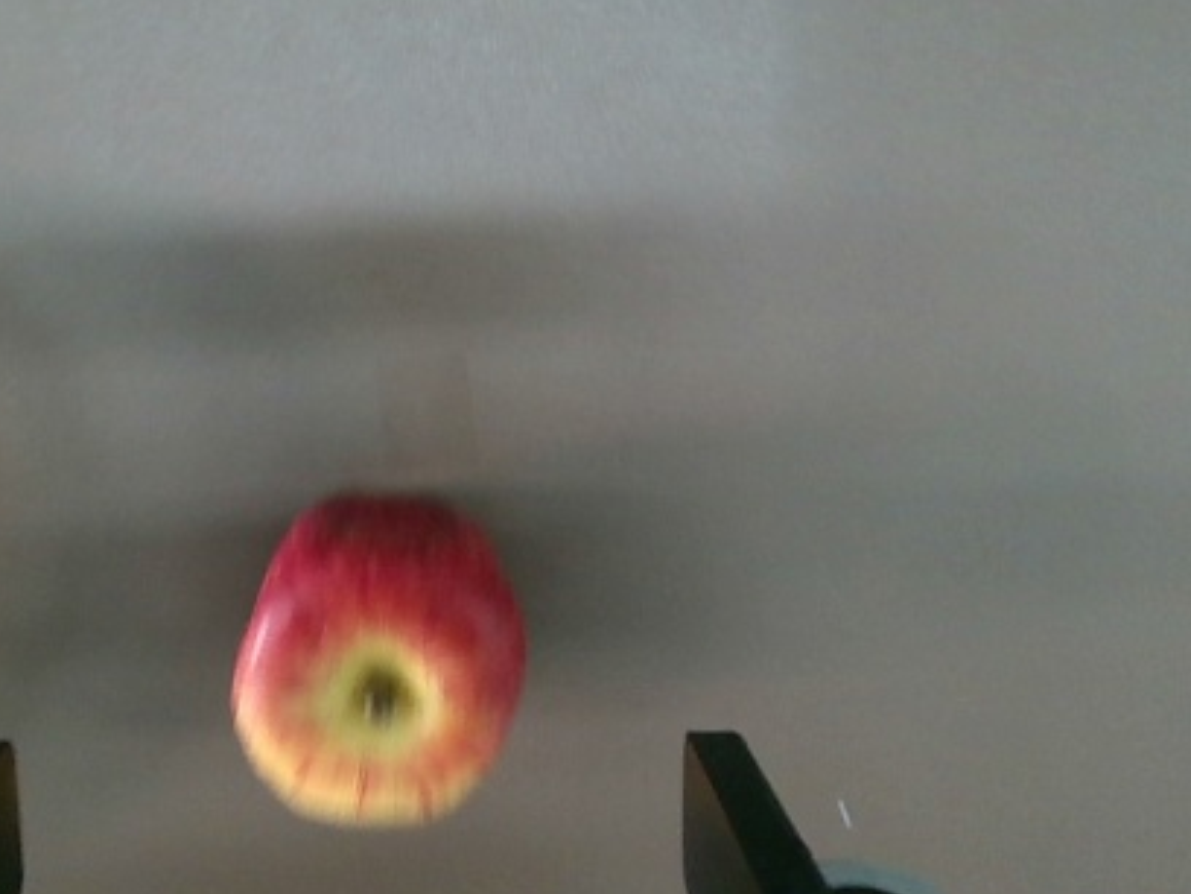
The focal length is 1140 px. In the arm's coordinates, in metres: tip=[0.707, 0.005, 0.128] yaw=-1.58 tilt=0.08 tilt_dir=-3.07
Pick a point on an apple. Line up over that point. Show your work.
Apple: at (378, 679)
Going straight down, the gripper lands at: (380, 551)
Error right in the image: about -0.001 m
Error up in the image: about -0.025 m
Image right, in the arm's axes = (cos(yaw), sin(yaw)) = (cos(-1.58), sin(-1.58)) = (-0.009, -1.000)
Image up, in the arm's axes = (-sin(yaw), cos(yaw)) = (1.000, -0.009)
Move = error right * image right + error up * image up = -0.001 * (-0.009, -1.000) + (-0.025) * (1.000, -0.009) = (-0.025, 0.001) m
New position = tip + move = (0.707, 0.005) + (-0.025, 0.001) = (0.682, 0.006) m
Length of the move = sqrt((-0.025)^2 + 0.001^2) = 0.025 m
Lined up before moving (within 0.02 m)? 0.025 >= 0.02, so no
